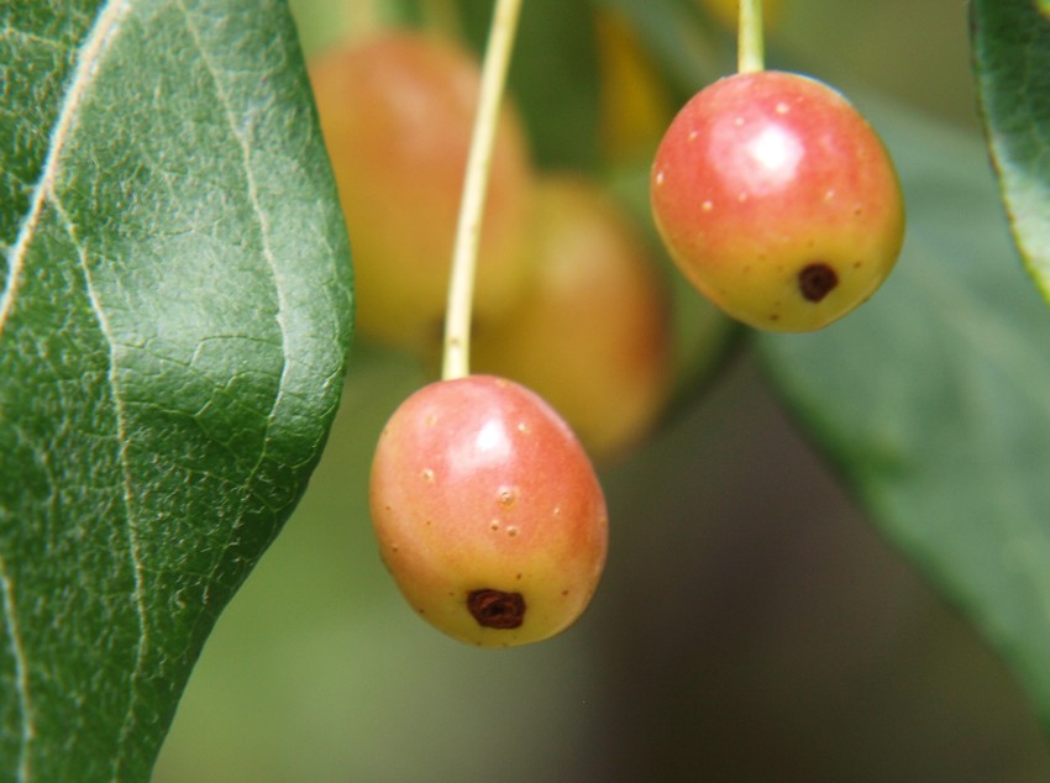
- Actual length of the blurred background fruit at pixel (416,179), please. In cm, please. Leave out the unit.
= 1.2
